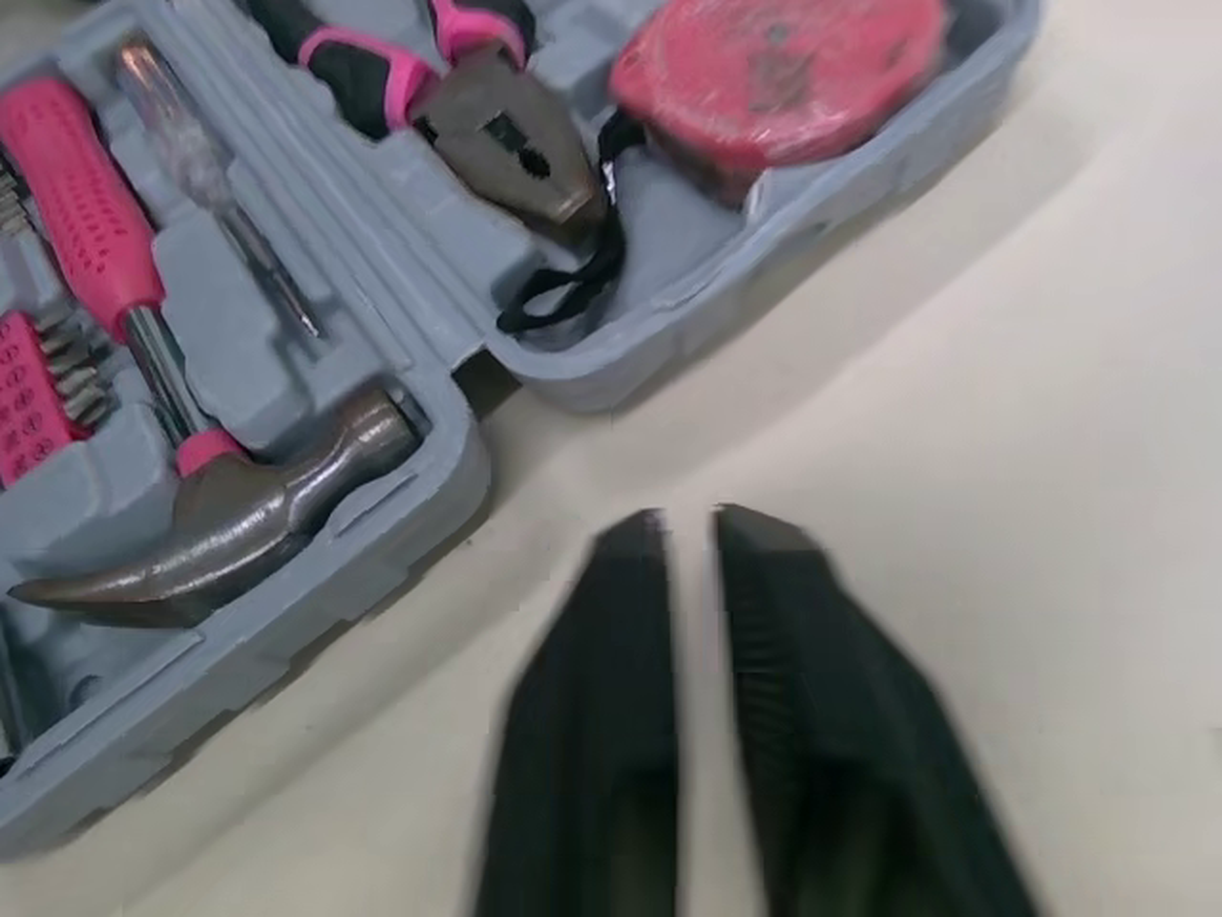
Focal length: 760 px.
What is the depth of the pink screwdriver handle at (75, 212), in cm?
17.1
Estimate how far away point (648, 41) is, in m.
0.155
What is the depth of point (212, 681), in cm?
12.0
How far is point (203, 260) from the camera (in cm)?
16.1
